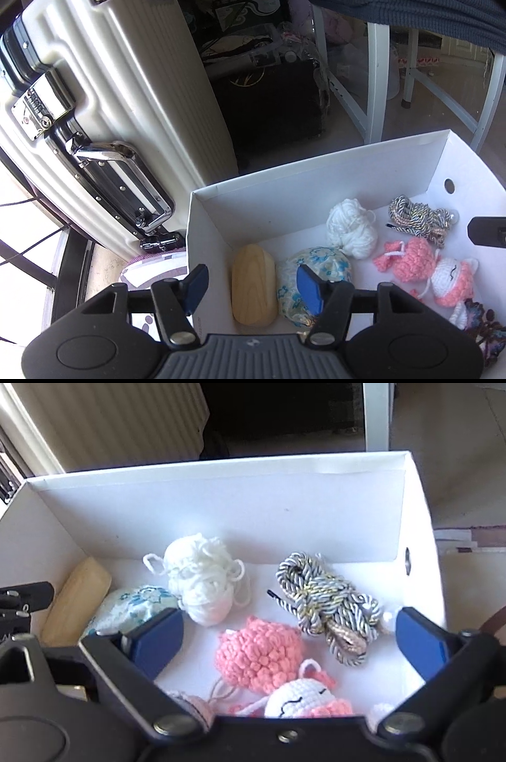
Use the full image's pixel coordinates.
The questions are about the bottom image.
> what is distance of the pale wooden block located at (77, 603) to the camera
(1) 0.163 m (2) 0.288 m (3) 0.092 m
2
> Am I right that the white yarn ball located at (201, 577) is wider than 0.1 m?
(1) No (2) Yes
1
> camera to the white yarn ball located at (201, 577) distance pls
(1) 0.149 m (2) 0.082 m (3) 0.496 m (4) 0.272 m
4
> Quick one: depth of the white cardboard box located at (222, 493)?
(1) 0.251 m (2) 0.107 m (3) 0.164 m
1
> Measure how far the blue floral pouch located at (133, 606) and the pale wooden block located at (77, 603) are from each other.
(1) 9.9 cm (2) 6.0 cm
2
